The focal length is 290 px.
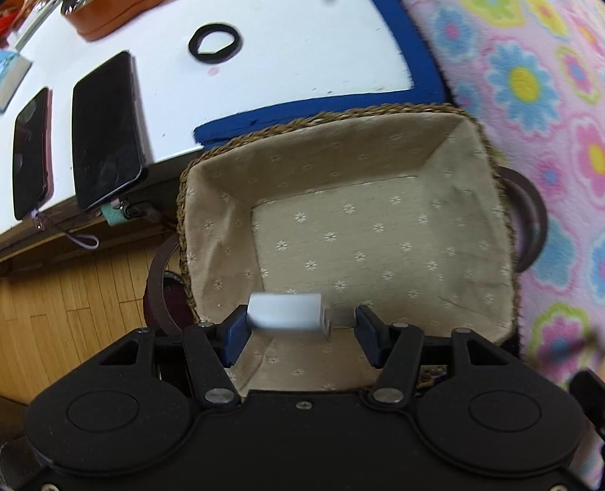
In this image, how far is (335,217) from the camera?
0.876 feet

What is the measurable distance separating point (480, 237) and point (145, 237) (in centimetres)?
53.0

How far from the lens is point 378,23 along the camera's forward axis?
0.21 metres

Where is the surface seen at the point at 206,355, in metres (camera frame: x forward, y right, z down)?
(0.080, -0.029, 0.033)

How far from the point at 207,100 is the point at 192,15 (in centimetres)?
12.7

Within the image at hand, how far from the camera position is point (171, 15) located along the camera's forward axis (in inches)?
8.37

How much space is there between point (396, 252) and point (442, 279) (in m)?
0.05

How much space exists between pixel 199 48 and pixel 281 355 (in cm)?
28.7

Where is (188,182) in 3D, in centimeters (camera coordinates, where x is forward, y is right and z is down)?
(19.0, -8.2, -4.5)

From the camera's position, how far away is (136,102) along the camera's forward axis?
204 millimetres

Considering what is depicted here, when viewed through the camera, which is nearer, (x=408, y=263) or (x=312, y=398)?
(x=312, y=398)

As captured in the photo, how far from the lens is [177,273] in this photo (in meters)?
0.19

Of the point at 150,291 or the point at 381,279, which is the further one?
the point at 381,279

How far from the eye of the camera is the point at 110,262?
492 mm

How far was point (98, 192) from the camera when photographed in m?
0.19

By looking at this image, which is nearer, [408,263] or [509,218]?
[509,218]

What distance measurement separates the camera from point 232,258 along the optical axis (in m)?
0.23

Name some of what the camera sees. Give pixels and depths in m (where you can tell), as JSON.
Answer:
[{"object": "white table", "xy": [303, 64], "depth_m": 0.210}, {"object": "black ring", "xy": [213, 43]}, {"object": "woven basket", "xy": [501, 212], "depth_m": 0.171}, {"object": "orange case", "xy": [103, 14]}, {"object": "basket handle", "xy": [157, 286], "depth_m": 0.165}, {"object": "white plug adapter", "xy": [287, 311]}]
